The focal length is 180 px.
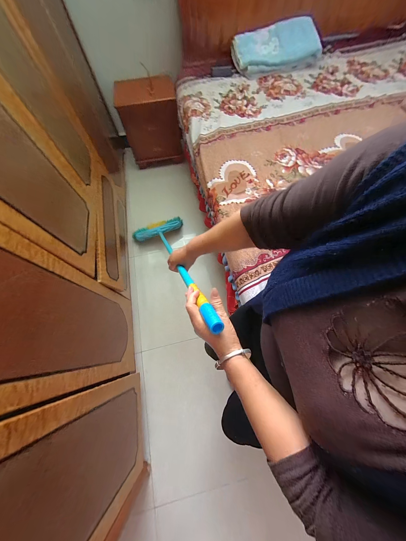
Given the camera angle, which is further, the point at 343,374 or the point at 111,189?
the point at 111,189

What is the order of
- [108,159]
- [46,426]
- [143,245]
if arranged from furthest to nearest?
[108,159], [143,245], [46,426]

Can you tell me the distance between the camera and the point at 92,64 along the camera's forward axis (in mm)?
1363

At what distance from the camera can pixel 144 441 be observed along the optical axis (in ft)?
2.548

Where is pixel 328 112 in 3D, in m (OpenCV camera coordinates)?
(0.670, -0.842, 0.940)

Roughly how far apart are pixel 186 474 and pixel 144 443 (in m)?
0.217

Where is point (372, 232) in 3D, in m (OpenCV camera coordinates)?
(0.151, -0.034, 0.157)

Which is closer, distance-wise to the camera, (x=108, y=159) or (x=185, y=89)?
(x=185, y=89)

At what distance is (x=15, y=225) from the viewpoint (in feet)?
1.312

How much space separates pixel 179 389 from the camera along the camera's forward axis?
934 millimetres

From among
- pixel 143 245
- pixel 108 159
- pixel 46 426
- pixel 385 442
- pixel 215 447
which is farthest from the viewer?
pixel 108 159

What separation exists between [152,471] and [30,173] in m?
1.198

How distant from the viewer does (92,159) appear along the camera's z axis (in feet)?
2.834

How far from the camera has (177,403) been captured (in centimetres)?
89.9

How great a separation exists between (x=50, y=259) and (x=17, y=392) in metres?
0.309

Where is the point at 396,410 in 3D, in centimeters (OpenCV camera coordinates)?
(15.1, 10.9, 13.8)

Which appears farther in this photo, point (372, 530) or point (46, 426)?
point (46, 426)

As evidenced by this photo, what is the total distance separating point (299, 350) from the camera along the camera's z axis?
221mm

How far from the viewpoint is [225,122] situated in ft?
3.000

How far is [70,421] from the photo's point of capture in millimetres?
420

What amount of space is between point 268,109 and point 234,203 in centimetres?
67.6

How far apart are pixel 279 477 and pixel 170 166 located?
1.751 meters

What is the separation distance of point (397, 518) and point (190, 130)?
1237mm
